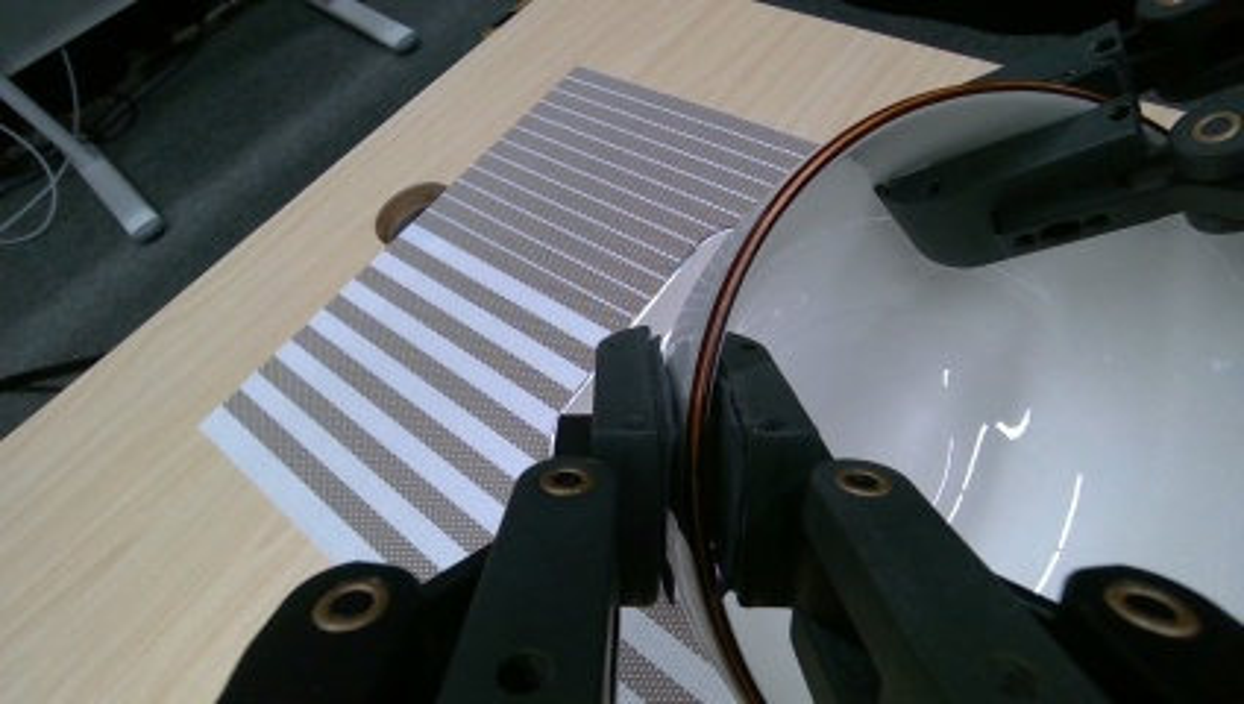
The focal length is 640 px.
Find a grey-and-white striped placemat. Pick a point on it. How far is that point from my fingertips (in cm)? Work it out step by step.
Where the fingertips would meet: pixel (676, 394), depth ≈ 11.4 cm
Grey-and-white striped placemat: pixel (385, 426), depth ≈ 29.2 cm
Forward = object depth − fingertip depth = 29.2 − 11.4 = 17.8 cm
Right of the fingertips ≈ -11.8 cm
Down from the fingertips ≈ 2.7 cm
Straight-line distance = √(forward² + right² + down²) = √(17.8² + (-11.8)² + 2.7²) = 21.5 cm
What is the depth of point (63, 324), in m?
1.321
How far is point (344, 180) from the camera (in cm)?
39.1
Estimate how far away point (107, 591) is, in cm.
27.3
